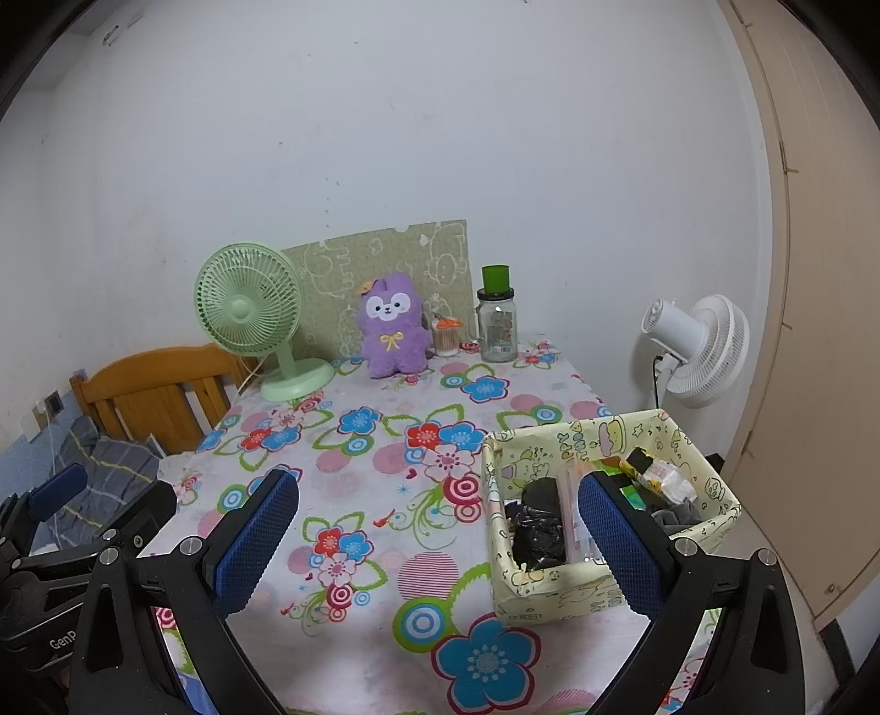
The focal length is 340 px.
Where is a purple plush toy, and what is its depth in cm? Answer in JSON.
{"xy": [389, 316], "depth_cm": 65.5}
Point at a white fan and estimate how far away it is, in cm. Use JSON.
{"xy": [704, 341], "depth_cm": 59.5}
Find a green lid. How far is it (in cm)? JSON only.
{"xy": [496, 276], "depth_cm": 60.0}
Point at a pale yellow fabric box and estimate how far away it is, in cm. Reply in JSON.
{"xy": [517, 457], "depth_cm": 30.6}
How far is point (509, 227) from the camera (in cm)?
68.5
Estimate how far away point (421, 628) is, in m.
0.228
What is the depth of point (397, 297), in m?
0.675
